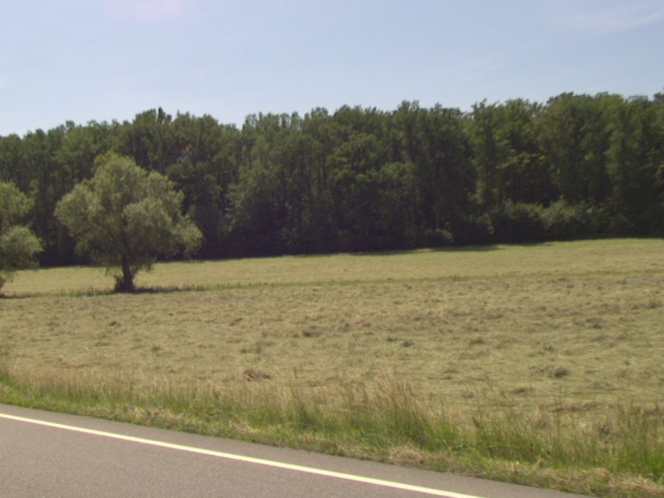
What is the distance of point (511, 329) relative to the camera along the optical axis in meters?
32.3

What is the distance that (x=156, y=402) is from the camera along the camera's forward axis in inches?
434

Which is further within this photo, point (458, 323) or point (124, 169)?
point (124, 169)

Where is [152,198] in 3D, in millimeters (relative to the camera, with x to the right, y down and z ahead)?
(-18480, -5161, 77429)

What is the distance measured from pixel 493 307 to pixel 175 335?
17558mm

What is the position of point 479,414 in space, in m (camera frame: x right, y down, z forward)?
(1.48, 1.66, 8.22)

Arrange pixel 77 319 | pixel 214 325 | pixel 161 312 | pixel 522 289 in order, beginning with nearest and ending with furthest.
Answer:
pixel 214 325 < pixel 77 319 < pixel 161 312 < pixel 522 289

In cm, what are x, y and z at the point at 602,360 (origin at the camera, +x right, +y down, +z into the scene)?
(736, 305, 2285)

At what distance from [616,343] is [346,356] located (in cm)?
815

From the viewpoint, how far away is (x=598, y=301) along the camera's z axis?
4557cm

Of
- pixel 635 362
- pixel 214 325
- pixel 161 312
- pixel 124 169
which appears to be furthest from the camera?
pixel 124 169

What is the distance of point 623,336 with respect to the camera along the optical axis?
2757 centimetres

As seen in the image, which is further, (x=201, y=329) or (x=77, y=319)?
(x=77, y=319)

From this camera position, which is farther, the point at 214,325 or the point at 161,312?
the point at 161,312

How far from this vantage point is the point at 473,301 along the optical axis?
5132cm

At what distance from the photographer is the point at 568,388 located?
18641 mm

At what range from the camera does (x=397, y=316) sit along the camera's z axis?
40949 millimetres

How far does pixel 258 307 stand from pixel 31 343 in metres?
20.2

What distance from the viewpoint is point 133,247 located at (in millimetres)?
76670

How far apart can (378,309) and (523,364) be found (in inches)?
965

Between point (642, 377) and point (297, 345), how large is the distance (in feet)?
41.3

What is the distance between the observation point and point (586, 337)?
27.6 m

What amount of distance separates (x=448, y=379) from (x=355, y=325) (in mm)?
18207
